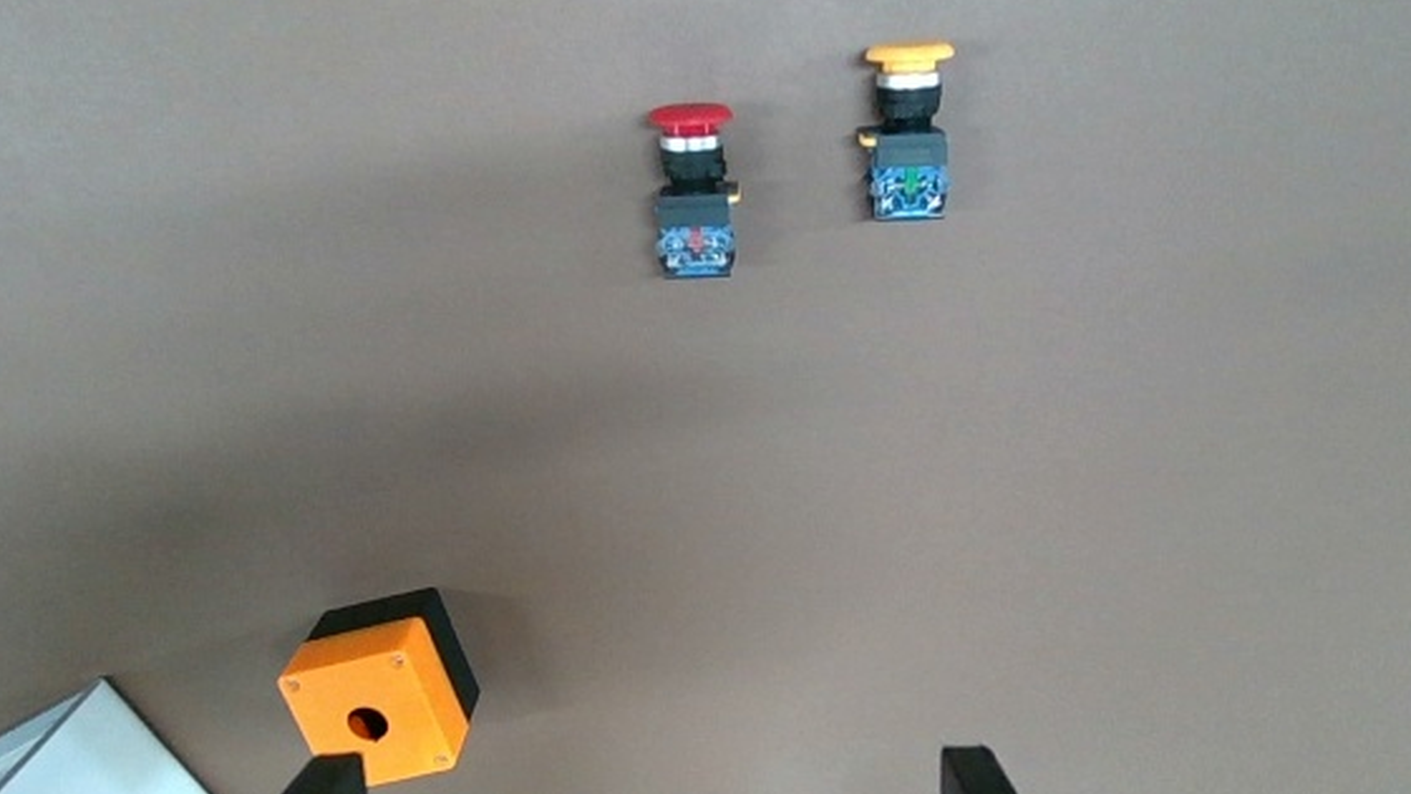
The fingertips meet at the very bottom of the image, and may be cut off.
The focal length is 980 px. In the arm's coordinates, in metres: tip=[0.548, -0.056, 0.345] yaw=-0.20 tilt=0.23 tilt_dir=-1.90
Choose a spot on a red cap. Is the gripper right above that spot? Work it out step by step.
Red cap: pixel (689, 119)
Spot straight below the gripper: (708, 298)
Offset right in the picture: about -0.006 m
Offset up in the picture: about 0.089 m
Picture right, in the arm's axes = (cos(yaw), sin(yaw)) = (cos(-0.20), sin(-0.20)) = (0.980, -0.199)
Picture up, in the arm's axes = (-sin(yaw), cos(yaw)) = (0.199, 0.980)
Move = offset right * picture right + offset up * picture up = -0.006 * (0.980, -0.199) + 0.089 * (0.199, 0.980) = (0.012, 0.088) m
New position = tip + move = (0.548, -0.056) + (0.012, 0.088) = (0.560, 0.032) m
Distance to move = sqrt(0.012^2 + 0.088^2) = 0.089 m
Lined up (within 0.02 m)? 0.089 >= 0.02, so no
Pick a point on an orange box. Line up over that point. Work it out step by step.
Orange box: pixel (379, 684)
Spot straight below the gripper: (708, 298)
Offset right in the picture: about -0.171 m
Offset up in the picture: about -0.186 m
Picture right, in the arm's axes = (cos(yaw), sin(yaw)) = (cos(-0.20), sin(-0.20)) = (0.980, -0.199)
Picture up, in the arm's axes = (-sin(yaw), cos(yaw)) = (0.199, 0.980)
Move = offset right * picture right + offset up * picture up = -0.171 * (0.980, -0.199) + (-0.186) * (0.199, 0.980) = (-0.205, -0.148) m
New position = tip + move = (0.548, -0.056) + (-0.205, -0.148) = (0.343, -0.204) m
Distance to move = sqrt((-0.205)^2 + (-0.148)^2) = 0.253 m
Lined up before the move (within 0.02 m)? 0.253 >= 0.02, so no
